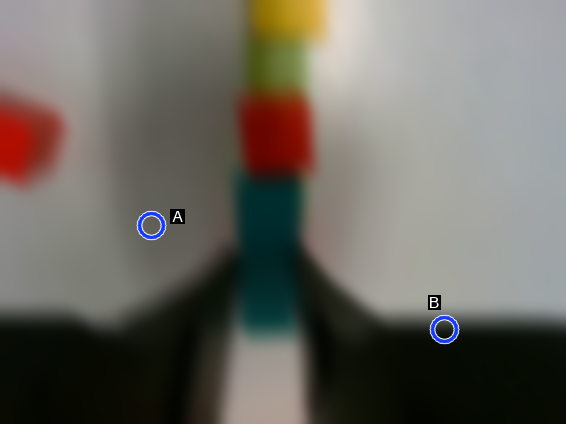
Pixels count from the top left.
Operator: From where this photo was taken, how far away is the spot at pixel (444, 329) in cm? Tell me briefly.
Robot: About 3.4cm from the camera.
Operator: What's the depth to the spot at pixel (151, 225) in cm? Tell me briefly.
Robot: Somewhere near 17.5cm.
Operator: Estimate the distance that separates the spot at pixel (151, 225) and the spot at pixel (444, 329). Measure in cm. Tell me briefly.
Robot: About 16.3cm, straight-line.
